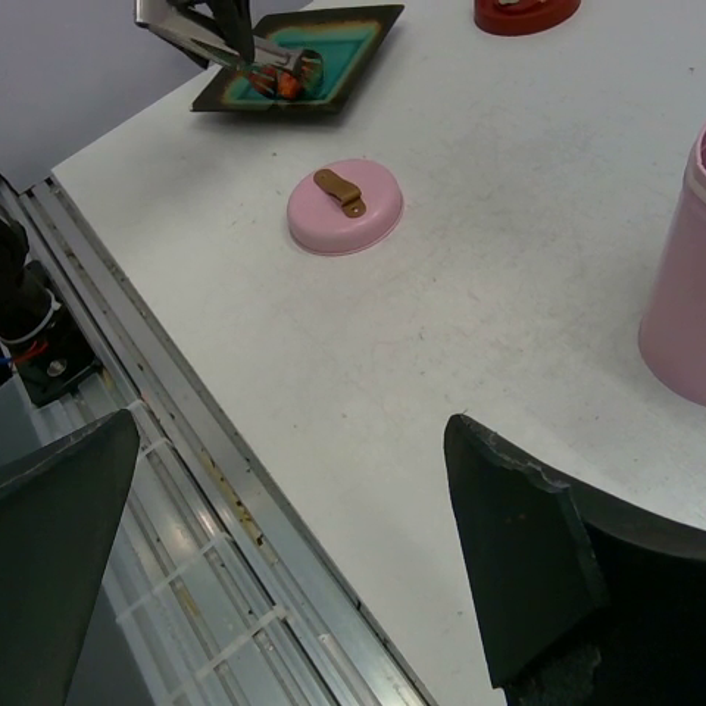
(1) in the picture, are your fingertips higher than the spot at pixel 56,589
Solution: yes
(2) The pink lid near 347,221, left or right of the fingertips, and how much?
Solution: right: 34 mm
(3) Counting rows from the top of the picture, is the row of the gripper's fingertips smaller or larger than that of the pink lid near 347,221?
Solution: larger
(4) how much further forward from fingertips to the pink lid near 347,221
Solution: 334 mm
